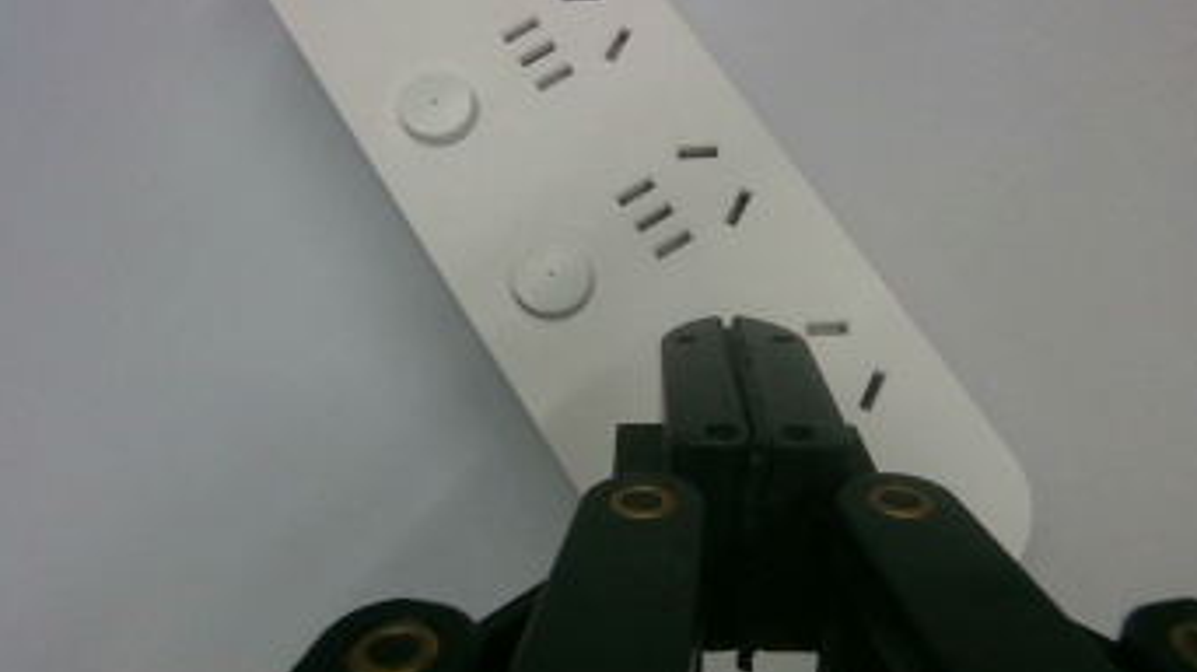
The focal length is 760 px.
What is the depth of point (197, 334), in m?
0.172
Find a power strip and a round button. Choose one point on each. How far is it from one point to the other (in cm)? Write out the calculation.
Power strip: at (617, 215), depth ≈ 14.3 cm
Round button: at (435, 106), depth ≈ 14.6 cm
Gap across the image ≈ 4.2 cm
Depth gap = 14.6 - 14.3 = 0.3 cm
Total distance = √(gap across the image² + depth gap²) = √(4.2² + 0.3²) = 4.2 cm
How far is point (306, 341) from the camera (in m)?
0.171
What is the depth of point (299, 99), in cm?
18.5
